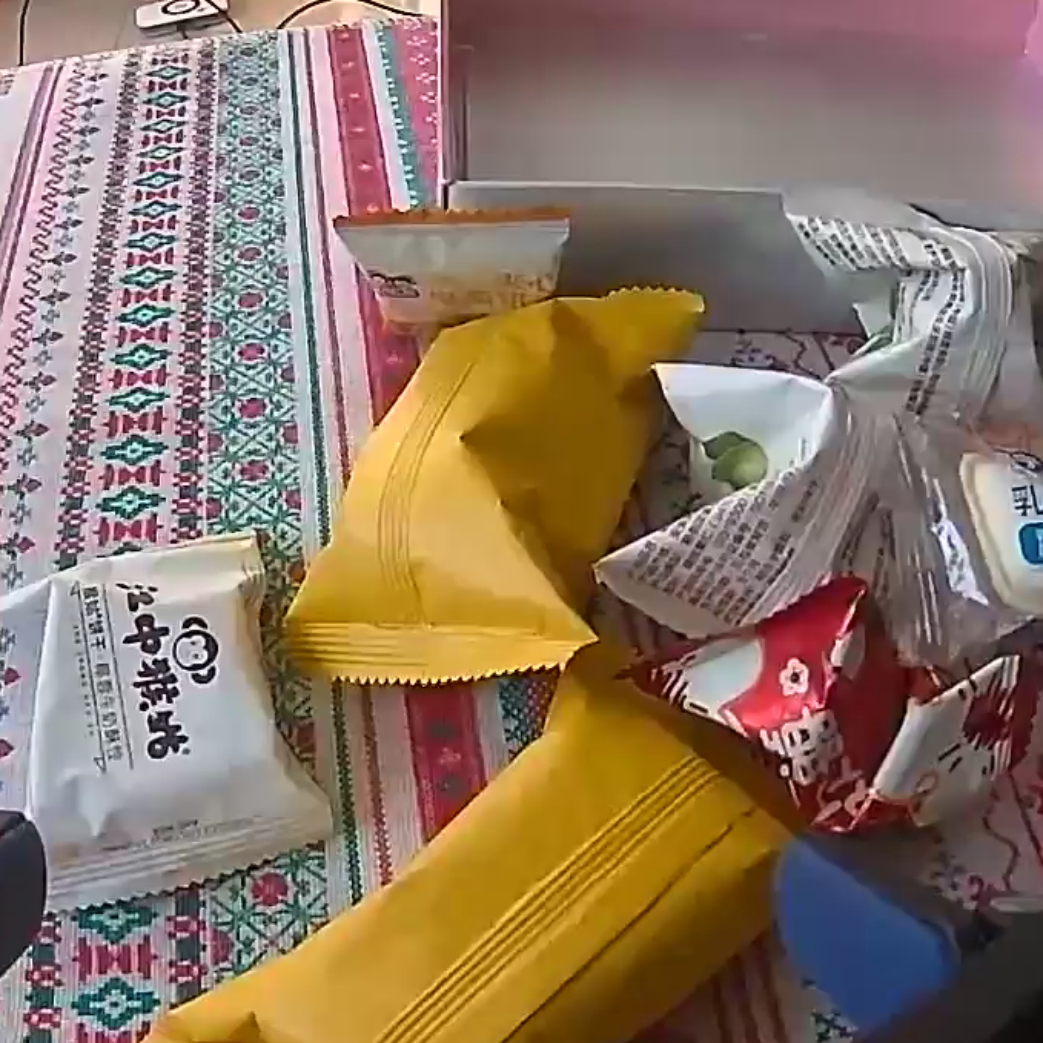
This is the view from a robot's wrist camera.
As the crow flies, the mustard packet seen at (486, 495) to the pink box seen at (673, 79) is 253 mm.
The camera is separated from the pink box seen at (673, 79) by 385 mm.
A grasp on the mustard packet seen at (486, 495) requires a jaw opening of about 53 mm.
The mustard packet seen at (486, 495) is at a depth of 211 mm.
